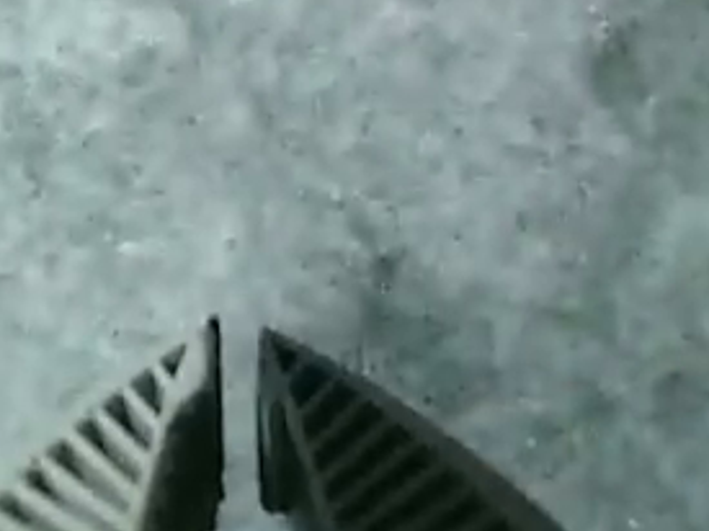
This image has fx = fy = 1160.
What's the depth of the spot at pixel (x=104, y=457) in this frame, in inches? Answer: Around 4.4 inches.
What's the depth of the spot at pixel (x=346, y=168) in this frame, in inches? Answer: Around 5.9 inches.
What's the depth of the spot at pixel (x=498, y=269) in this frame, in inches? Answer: Around 5.8 inches.
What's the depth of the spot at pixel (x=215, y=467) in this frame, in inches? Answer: Around 4.9 inches.
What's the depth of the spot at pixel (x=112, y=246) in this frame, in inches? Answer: Around 5.9 inches.
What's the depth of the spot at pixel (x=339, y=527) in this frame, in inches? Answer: Around 4.1 inches.
